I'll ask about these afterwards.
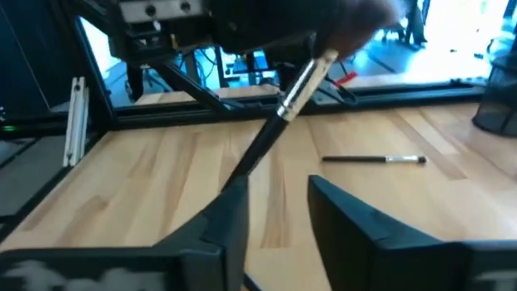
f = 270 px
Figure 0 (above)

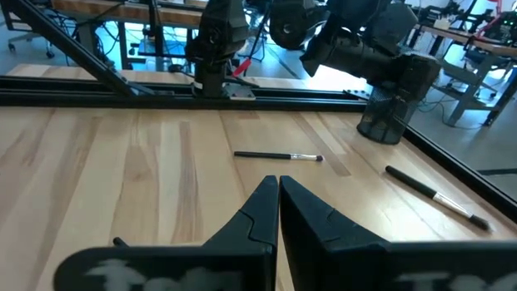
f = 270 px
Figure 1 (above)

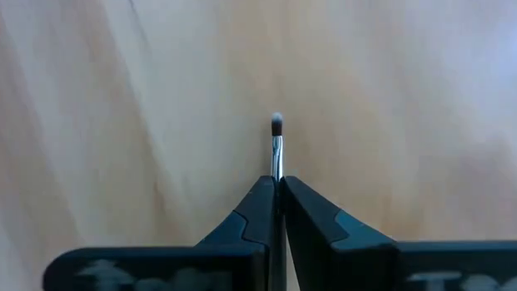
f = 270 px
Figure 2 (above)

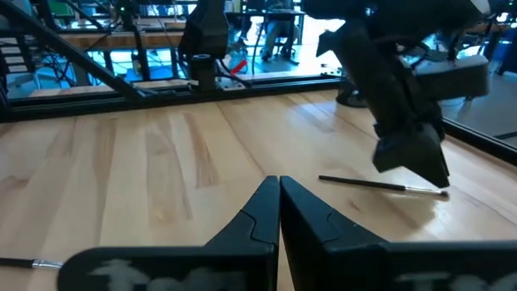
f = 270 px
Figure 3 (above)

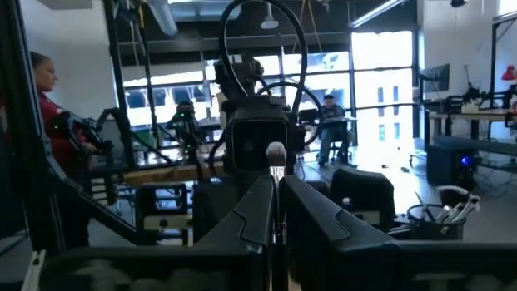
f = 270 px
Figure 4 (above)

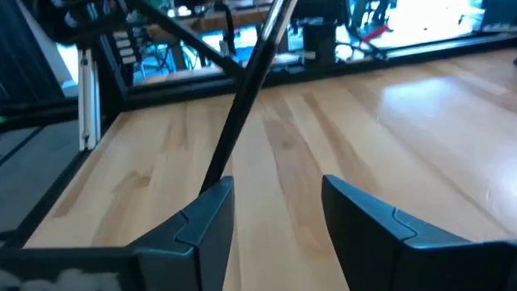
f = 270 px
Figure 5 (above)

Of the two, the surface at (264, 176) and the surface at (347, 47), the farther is the surface at (347, 47).
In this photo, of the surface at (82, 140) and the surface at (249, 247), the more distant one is the surface at (82, 140).
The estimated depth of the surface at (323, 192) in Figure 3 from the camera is 32 cm.
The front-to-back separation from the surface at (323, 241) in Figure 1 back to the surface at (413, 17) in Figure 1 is 33 cm.
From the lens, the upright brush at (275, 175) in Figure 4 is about 10 cm away.
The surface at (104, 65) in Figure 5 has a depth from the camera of 41 cm.
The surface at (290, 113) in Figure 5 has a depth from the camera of 38 cm.
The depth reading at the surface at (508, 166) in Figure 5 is 24 cm.
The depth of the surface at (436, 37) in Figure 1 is 328 cm.
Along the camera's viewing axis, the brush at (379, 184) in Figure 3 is 33 cm out.
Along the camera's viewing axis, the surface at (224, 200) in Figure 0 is 8 cm out.
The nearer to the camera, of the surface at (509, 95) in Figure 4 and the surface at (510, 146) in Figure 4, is the surface at (510, 146) in Figure 4.
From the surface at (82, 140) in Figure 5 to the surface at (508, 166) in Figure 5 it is 47 cm.
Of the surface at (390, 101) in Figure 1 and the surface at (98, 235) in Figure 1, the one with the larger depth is the surface at (390, 101) in Figure 1.
